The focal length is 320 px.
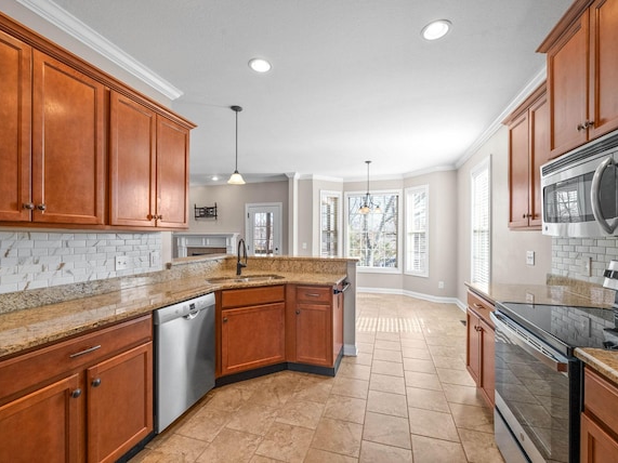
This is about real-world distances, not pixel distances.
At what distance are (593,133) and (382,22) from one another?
1.36 meters

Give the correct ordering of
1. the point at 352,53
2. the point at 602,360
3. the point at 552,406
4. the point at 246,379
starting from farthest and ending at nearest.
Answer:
the point at 246,379 > the point at 352,53 > the point at 552,406 > the point at 602,360

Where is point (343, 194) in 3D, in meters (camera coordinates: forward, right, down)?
(7.15, 0.78, -0.85)

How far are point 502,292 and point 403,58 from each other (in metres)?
1.90

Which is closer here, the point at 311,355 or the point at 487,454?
the point at 487,454

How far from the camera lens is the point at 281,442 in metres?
2.05

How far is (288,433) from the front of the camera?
2143 millimetres

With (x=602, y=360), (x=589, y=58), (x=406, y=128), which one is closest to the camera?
(x=602, y=360)

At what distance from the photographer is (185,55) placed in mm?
2416

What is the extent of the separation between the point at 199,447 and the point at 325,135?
3.60m

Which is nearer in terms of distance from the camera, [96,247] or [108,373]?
[108,373]

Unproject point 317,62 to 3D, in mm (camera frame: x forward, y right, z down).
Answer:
(2478, 67, -1329)

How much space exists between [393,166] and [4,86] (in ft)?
17.8

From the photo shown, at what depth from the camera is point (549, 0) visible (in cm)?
186

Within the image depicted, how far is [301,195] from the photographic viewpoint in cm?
689

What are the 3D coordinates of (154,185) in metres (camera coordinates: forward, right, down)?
(2.41, -1.18, -0.35)

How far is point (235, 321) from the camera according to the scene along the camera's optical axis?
271cm

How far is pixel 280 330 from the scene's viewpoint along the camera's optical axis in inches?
117

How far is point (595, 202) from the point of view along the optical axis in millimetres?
1514

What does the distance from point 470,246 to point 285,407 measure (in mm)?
3876

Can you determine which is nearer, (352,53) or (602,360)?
(602,360)

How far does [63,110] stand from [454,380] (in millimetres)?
3569

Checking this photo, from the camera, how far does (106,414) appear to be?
5.55 ft
